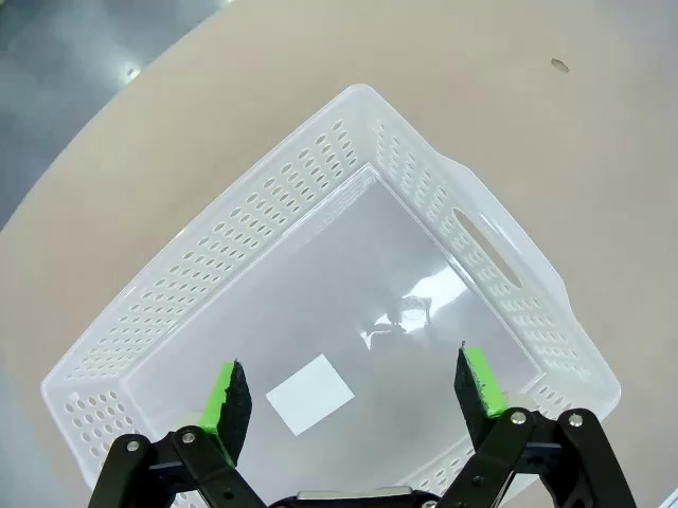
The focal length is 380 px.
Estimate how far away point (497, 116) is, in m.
0.244
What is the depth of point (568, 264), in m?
0.227
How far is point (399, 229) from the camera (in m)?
0.246
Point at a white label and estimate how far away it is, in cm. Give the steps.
Location: (309, 395)
Edge pixels: (293, 373), (325, 417)
Size in the image = sqrt((325 - 293)^2 + (417 - 373)^2) = 54 px
Physical size: about 3.6 cm
Depth = focal length * physical size / size in the image = 380 * 3.6 / 54 = 25.3 cm
